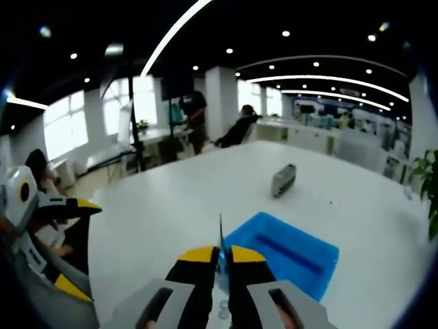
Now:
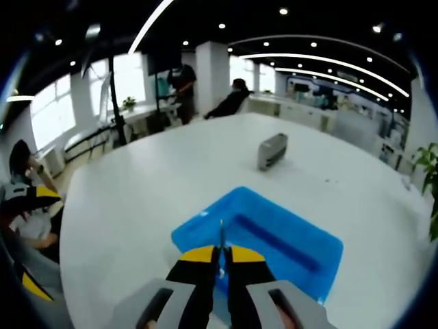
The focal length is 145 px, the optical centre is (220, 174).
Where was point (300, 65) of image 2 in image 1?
[304, 86]
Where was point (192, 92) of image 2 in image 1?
[203, 119]
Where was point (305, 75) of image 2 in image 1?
[310, 95]
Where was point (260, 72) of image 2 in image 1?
[267, 95]
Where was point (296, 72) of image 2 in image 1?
[301, 93]
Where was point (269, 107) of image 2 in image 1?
[277, 132]
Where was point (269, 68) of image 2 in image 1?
[276, 91]
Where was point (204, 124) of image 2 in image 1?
[217, 153]
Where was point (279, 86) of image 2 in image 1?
[286, 109]
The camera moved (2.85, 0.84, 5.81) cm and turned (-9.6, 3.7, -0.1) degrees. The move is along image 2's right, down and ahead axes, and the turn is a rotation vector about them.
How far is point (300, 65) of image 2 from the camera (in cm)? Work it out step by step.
Match in image 1: (304, 86)
Lens distortion: too large to triangulate
Depth by eye ≈ 359.7 cm
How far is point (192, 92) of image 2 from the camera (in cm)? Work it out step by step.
Match in image 1: (203, 119)
Lens distortion: too large to triangulate
Depth by eye ≈ 209.5 cm
